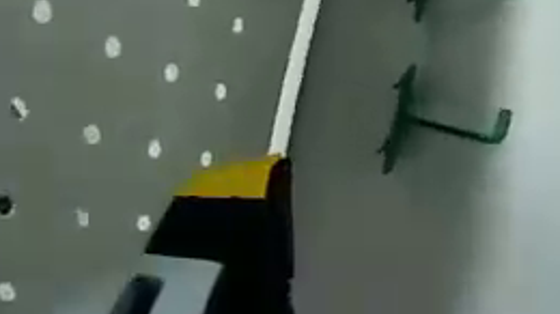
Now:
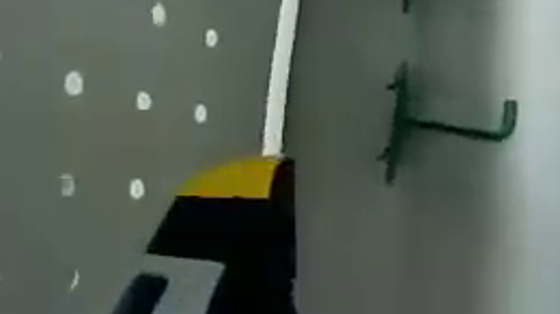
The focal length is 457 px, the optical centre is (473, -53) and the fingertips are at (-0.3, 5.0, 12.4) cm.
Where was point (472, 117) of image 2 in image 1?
[470, 121]
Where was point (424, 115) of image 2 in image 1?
[425, 114]
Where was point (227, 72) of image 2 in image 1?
[250, 59]
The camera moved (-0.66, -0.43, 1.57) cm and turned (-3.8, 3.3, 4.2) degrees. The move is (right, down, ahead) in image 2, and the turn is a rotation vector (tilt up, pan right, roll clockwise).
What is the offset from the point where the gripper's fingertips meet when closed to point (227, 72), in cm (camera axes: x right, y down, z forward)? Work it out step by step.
Match in image 1: (250, 59)
Lens distortion: large, but it has little effect on this depth
Without the rotation = (250, 59) rotated by (3.8, -3.3, -4.2) degrees = (228, 47)
Disparity in y = 47 − 72 = -25 px
Pixels from centre = 47 − (-53) = 100 px
Depth = (focal length × move down − pixels from centre × move ahead) / disparity = (457 × (-0.43) − 100 × 1.57) / (-25) = (-196.51 − 157) / (-25) = -353.51 / (-25) = 14.1 cm
Right of the camera ≈ -8.7 cm
Down from the camera ≈ 4.5 cm
From the fingertips = (right, down, depth) − fingertips = (-8.7, 4.5, 14.1) − (-0.3, 5.0, 12.4) = (-8.4, -0.5, 1.7) cm
If I closed now, would that point be between the fingertips? no
